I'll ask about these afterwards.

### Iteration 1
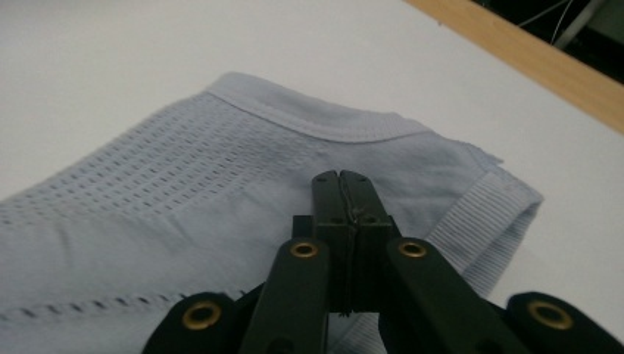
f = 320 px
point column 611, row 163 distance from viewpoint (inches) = 7

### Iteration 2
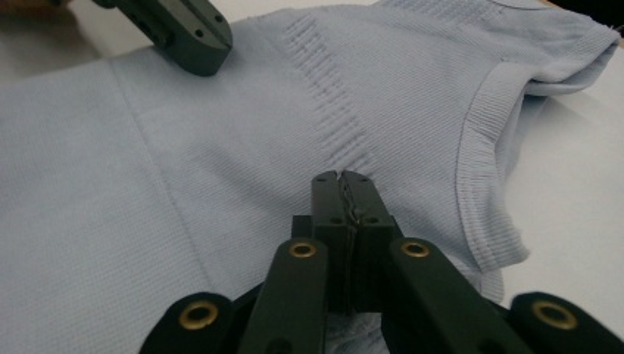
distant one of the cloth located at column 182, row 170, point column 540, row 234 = point column 540, row 234
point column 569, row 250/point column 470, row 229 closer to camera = point column 470, row 229
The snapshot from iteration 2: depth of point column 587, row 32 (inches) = 7
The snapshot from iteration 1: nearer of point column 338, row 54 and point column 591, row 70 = point column 338, row 54
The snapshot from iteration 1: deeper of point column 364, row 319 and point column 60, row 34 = point column 60, row 34
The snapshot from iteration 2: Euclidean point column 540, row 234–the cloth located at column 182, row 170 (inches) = 6
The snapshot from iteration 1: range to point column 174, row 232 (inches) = 4
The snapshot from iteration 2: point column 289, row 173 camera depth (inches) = 4
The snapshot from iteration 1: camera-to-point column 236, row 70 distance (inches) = 7
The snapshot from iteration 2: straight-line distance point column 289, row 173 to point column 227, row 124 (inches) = 1
